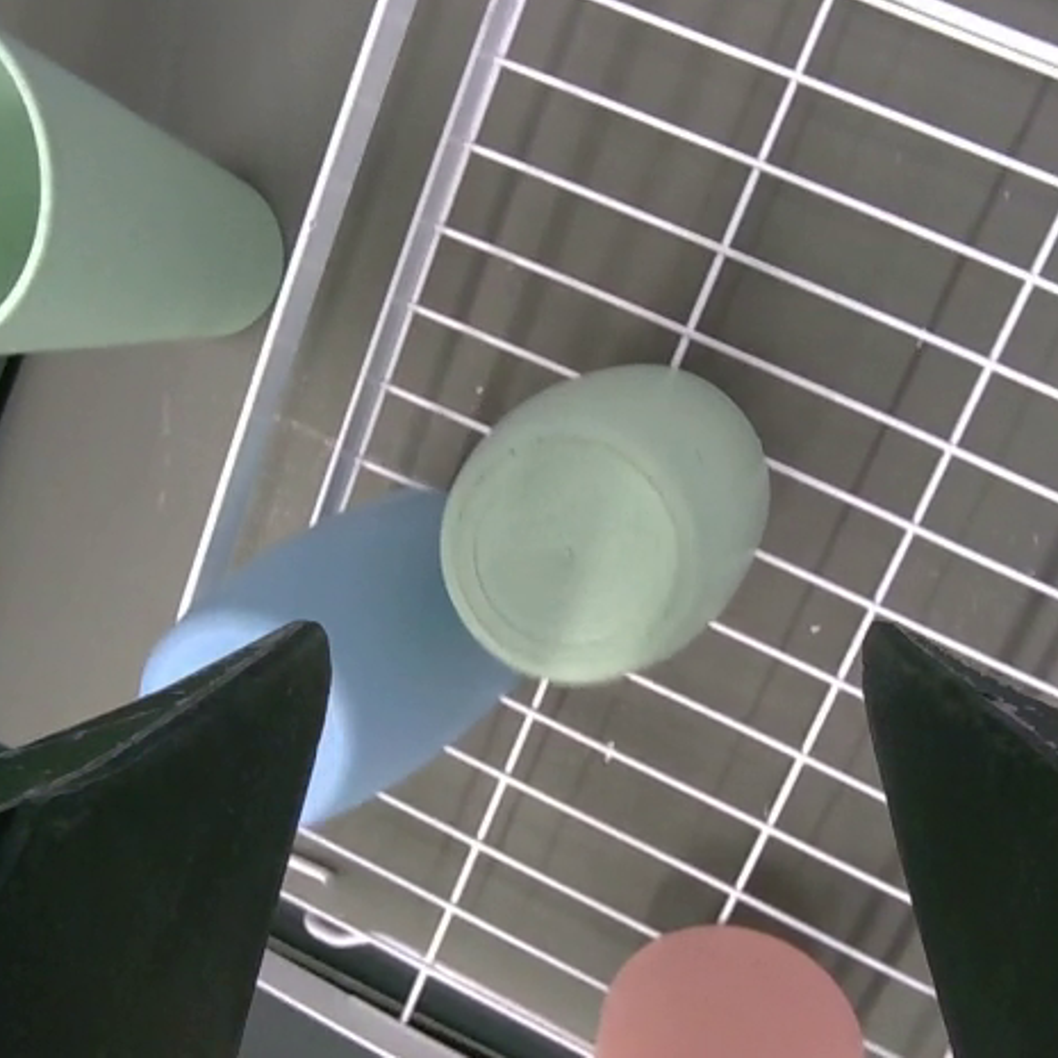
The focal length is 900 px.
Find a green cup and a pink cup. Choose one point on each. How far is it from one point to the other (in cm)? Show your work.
Green cup: at (606, 519), depth ≈ 16.9 cm
Pink cup: at (731, 995), depth ≈ 25.9 cm
Offset across the image ≈ 14.4 cm
Depth offset = 25.9 - 16.9 = 9.0 cm
Distance = √(offset across the image² + depth offset²) = √(14.4² + 9.0²) = 17.0 cm
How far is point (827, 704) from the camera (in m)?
0.300
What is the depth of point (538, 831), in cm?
34.4
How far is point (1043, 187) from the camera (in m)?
0.285
